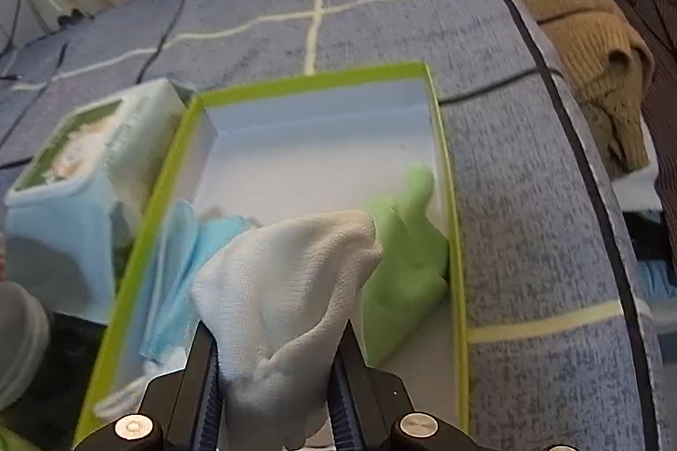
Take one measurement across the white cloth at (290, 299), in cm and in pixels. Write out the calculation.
True size ≈ 5.2 cm
Opposite edges: (277, 222), (315, 432)
Apparent size = √((315 - 277)² + (432 - 222)²) = 213 px
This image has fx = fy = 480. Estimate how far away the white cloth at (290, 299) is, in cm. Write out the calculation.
Distance from the camera = focal length × true size / apparent size = 480 × 5.2 / 213 = 11.7 cm
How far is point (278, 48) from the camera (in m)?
0.39
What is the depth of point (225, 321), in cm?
10.8
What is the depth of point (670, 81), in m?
0.45
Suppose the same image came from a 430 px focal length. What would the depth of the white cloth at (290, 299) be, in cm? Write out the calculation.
Distance from the camera = focal length × true size / apparent size = 430 × 5.2 / 213 = 10.5 cm
